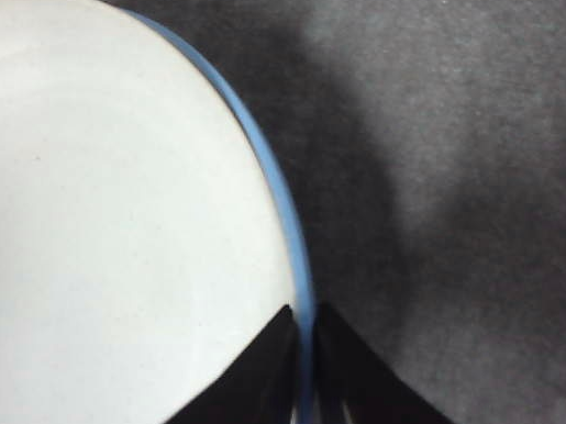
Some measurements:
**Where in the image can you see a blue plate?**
(x=293, y=225)

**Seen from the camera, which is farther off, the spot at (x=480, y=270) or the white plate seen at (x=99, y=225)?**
the white plate seen at (x=99, y=225)

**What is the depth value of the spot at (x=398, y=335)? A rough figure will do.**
roughly 5 inches

